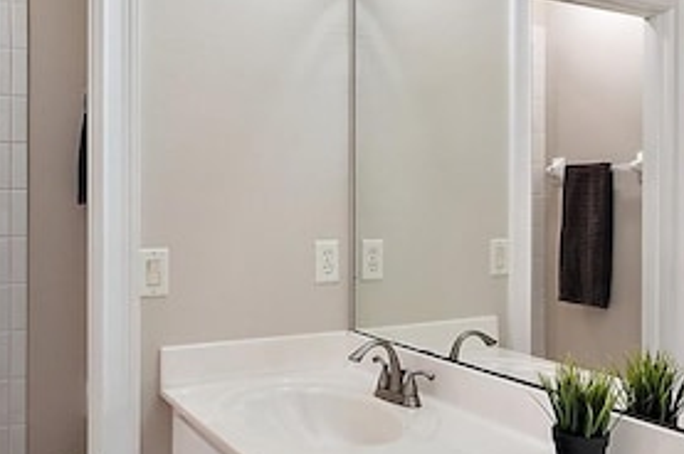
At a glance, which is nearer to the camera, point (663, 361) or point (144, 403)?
point (663, 361)

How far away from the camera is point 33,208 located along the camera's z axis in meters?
2.62

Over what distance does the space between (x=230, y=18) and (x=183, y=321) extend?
0.81 meters

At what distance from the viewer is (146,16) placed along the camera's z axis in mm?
1902

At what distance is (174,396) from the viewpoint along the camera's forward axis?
6.10ft

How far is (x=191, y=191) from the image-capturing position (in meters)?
1.97

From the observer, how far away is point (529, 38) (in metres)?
1.66

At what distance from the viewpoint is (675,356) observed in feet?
4.34

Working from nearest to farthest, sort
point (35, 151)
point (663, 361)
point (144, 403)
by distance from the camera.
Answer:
point (663, 361), point (144, 403), point (35, 151)

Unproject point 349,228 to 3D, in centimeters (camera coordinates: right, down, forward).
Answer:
(2, 0, 220)

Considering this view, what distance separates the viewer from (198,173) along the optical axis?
6.48ft

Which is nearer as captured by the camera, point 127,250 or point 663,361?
point 663,361

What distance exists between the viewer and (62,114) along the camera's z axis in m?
2.67

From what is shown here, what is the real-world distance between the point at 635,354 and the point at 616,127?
1.47 feet

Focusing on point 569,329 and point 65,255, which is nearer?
point 569,329

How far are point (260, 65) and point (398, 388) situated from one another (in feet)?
3.05

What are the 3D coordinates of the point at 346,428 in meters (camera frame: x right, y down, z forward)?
(0.01, 0.49, 1.86)

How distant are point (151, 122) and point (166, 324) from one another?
51 cm

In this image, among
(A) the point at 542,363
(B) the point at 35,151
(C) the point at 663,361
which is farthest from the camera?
(B) the point at 35,151

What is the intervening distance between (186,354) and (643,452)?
1.14 m

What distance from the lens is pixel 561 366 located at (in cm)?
153

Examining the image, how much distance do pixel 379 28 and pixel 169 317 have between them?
0.97 meters

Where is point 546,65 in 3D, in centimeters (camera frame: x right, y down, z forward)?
(45, -35, 163)
